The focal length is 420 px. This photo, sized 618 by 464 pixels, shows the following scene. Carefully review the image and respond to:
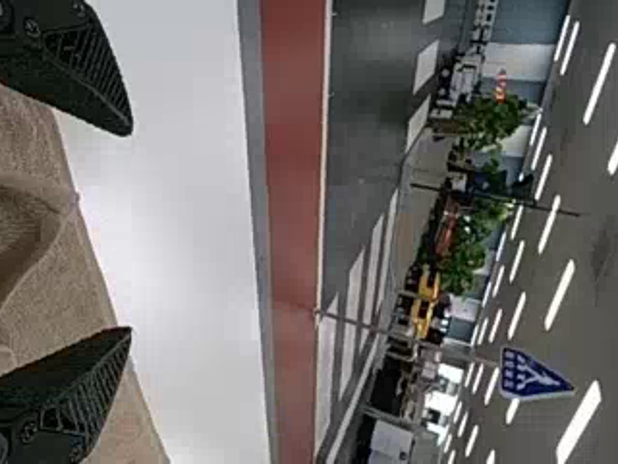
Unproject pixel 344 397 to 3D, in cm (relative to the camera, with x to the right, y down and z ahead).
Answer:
(51.7, 241.6, 613.6)

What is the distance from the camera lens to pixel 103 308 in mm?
293

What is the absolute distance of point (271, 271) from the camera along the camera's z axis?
2.811m

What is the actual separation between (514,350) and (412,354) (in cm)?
550.3

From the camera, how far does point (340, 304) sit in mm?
4721

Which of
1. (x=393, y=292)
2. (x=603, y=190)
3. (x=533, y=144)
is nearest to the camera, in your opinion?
(x=603, y=190)

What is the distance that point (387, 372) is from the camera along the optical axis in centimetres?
952.6

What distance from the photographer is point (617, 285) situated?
178.48 inches

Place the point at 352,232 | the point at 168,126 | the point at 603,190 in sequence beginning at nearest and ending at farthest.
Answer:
the point at 168,126 → the point at 352,232 → the point at 603,190

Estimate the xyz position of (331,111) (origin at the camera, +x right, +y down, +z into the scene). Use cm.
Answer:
(16.5, -91.6, 317.9)

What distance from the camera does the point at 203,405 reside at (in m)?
0.486

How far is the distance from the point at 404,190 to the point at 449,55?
406.8 centimetres

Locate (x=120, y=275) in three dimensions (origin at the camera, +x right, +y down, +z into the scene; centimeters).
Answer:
(-14.6, 3.4, 31.9)

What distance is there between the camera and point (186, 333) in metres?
0.421

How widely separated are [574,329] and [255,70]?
5506mm

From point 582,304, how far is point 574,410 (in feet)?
4.452

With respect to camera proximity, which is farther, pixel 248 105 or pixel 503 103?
pixel 503 103

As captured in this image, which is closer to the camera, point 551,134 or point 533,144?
point 551,134

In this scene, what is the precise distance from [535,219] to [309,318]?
802.3cm

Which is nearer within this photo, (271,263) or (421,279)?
(271,263)

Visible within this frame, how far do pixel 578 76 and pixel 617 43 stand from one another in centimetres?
224.8

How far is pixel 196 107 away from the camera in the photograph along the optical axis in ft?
1.171

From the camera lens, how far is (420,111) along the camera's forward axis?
22.985 feet
